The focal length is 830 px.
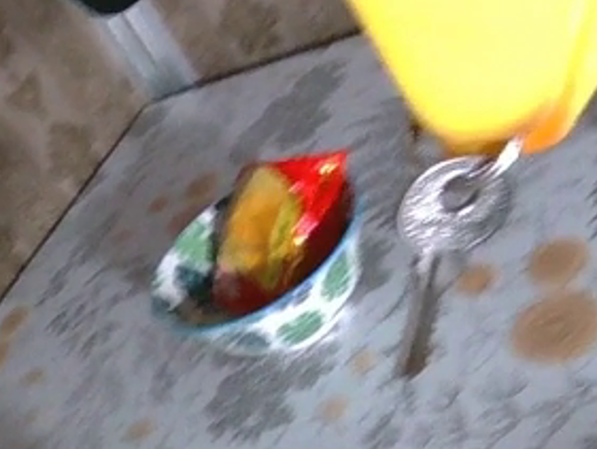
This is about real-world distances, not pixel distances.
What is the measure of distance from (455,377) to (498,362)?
0.019 m

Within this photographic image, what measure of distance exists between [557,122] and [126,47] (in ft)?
2.548

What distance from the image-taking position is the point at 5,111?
2.319 feet

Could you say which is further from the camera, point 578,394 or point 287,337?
point 287,337

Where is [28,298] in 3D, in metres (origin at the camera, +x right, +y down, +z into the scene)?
(-0.212, 0.058, 0.631)

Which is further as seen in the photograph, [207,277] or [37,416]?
[37,416]

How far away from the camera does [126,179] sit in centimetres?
71.5

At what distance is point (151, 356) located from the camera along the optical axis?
1.609 feet

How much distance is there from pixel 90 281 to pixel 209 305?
0.183m

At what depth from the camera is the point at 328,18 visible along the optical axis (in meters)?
0.772

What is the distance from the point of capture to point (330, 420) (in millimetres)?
382

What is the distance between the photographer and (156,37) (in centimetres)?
83.8

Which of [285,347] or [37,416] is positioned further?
[37,416]

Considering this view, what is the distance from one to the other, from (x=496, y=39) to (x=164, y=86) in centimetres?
79.3

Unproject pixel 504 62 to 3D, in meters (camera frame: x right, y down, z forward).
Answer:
(0.023, -0.018, 0.097)

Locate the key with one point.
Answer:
(449, 218)

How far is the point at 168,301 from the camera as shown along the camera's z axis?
43.4 centimetres

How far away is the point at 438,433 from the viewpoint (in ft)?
1.142
